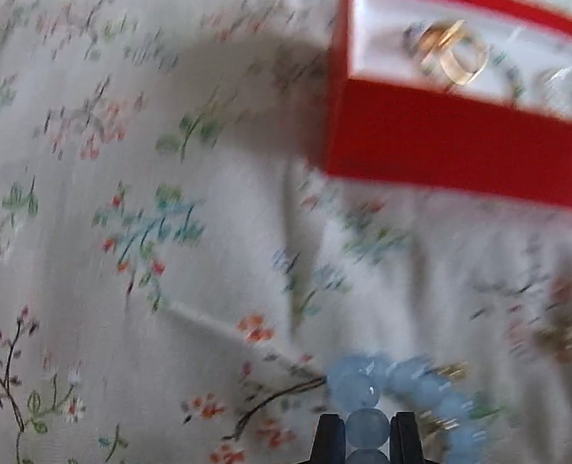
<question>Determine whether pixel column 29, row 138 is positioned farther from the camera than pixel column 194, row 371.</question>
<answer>Yep</answer>
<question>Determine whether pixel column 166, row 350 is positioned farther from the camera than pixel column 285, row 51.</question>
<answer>Nope</answer>
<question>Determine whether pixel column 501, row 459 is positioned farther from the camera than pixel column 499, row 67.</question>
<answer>Nope</answer>
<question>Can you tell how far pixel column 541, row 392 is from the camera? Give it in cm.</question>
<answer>About 15.0 centimeters</answer>
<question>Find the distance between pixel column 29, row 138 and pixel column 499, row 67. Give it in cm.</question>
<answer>About 22.9 centimeters</answer>
